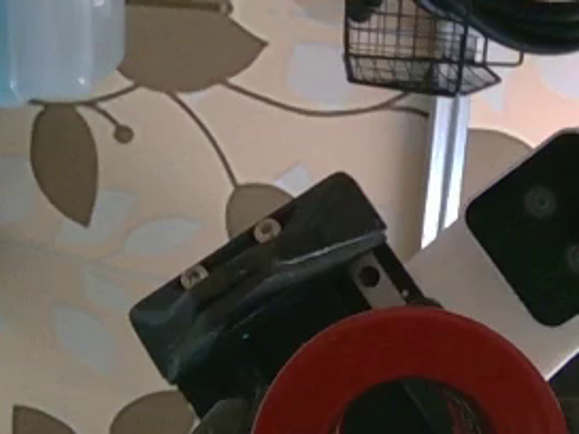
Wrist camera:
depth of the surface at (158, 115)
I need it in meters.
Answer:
0.758 meters.
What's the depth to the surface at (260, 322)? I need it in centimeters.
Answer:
19.0 centimeters.
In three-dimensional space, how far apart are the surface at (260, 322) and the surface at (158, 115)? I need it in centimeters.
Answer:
58.9 centimeters.
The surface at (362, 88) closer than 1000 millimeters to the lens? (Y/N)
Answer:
Y.
